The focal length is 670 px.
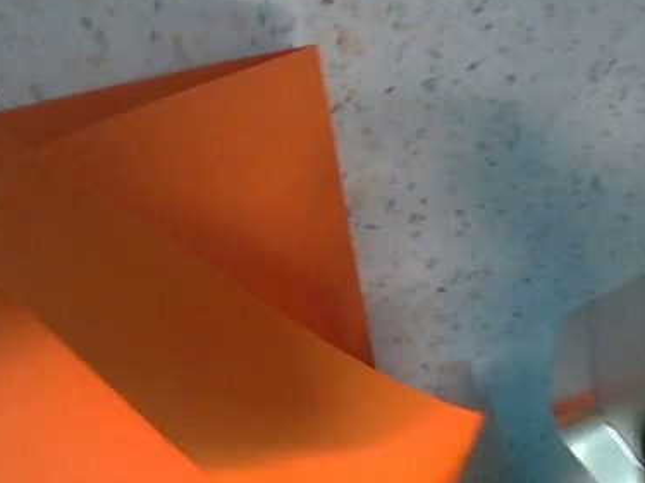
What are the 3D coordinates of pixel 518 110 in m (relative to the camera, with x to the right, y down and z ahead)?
(0.052, -0.035, 0.179)

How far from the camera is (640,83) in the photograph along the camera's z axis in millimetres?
206

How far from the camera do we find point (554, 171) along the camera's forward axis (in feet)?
0.62

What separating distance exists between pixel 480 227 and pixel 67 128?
0.10 meters

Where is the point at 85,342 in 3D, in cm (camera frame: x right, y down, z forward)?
(-4.2, 1.8, 12.1)

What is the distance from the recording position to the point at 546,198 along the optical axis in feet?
0.62

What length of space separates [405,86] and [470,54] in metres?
0.02

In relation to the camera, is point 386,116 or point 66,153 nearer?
point 66,153

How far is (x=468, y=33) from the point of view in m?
0.17

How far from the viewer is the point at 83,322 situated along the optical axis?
0.12 metres

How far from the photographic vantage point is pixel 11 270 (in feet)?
0.38

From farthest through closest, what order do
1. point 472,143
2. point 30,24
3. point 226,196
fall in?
point 472,143 → point 226,196 → point 30,24

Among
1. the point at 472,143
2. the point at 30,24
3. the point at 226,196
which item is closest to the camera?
the point at 30,24

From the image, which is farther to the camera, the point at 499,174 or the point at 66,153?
the point at 499,174

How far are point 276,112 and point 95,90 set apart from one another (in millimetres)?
35

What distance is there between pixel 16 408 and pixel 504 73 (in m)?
0.14

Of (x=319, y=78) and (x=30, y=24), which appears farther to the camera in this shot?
(x=319, y=78)

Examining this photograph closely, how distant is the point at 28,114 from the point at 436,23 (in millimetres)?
92

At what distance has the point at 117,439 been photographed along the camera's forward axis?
0.13 meters

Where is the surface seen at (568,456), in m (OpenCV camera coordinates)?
(0.082, 0.072, 0.213)

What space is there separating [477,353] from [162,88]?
0.11 m

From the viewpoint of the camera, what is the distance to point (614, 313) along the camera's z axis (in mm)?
130

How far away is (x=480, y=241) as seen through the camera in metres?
0.18
